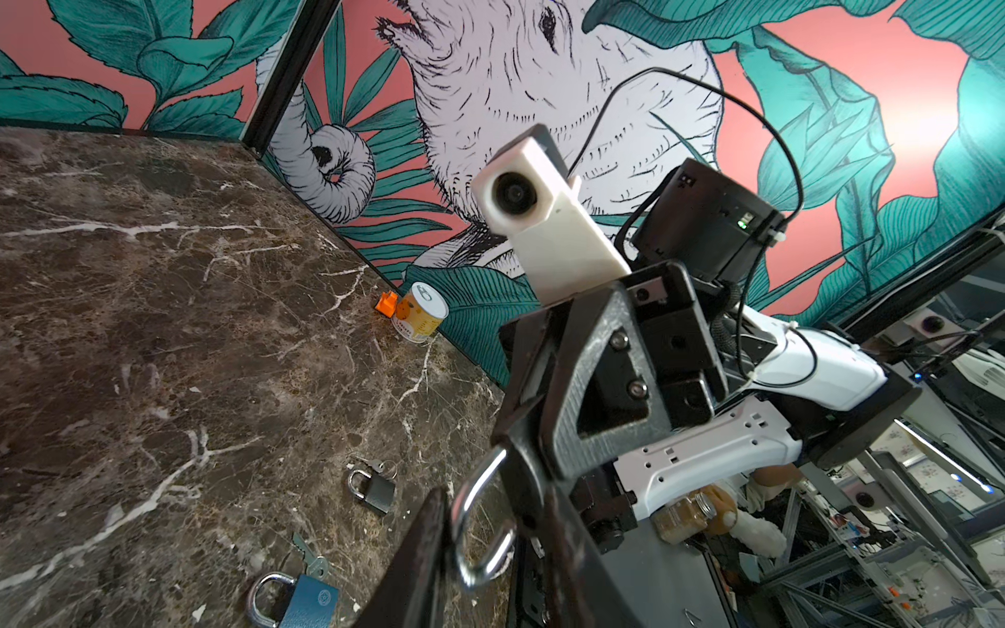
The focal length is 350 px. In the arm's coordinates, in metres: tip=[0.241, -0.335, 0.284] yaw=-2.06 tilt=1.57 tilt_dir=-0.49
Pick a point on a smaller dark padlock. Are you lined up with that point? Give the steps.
Smaller dark padlock: at (375, 495)
Spot straight below the gripper: (485, 509)
Offset right in the picture ≈ 0.058 m (measured in the arm's xy plane; from this camera angle, the point appears left of the landing spot)
Offset up in the picture ≈ 0.178 m
Picture right, in the arm's axes = (cos(yaw), sin(yaw)) = (cos(-2.06), sin(-2.06)) = (-0.470, -0.883)
Picture up, in the arm's axes = (-sin(yaw), cos(yaw)) = (0.883, -0.470)
Move = offset right * picture right + offset up * picture up = 0.058 * (-0.470, -0.883) + 0.178 * (0.883, -0.470) = (0.130, -0.135) m
Target = tip + move = (0.241, -0.335) + (0.130, -0.135) = (0.371, -0.470) m
Length of the move = sqrt(0.130^2 + (-0.135)^2) = 0.187 m
Lined up (within 0.02 m)? 0.187 >= 0.02, so no
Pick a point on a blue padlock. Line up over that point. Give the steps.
Blue padlock: at (312, 605)
Spot straight below the gripper: (485, 509)
Offset right in the picture ≈ 0.035 m (measured in the arm's xy plane; from this camera angle, the point appears left of the landing spot)
Offset up in the picture ≈ 0.081 m (measured in the arm's xy plane; from this camera angle, the point appears below the landing spot)
Picture right, in the arm's axes = (cos(yaw), sin(yaw)) = (cos(-2.06), sin(-2.06)) = (-0.470, -0.883)
Picture up, in the arm's axes = (-sin(yaw), cos(yaw)) = (0.883, -0.470)
Move = offset right * picture right + offset up * picture up = 0.035 * (-0.470, -0.883) + 0.081 * (0.883, -0.470) = (0.055, -0.069) m
Target = tip + move = (0.241, -0.335) + (0.055, -0.069) = (0.296, -0.404) m
Length of the move = sqrt(0.055^2 + (-0.069)^2) = 0.088 m
Lined up already (within 0.02 m)? 0.088 >= 0.02, so no
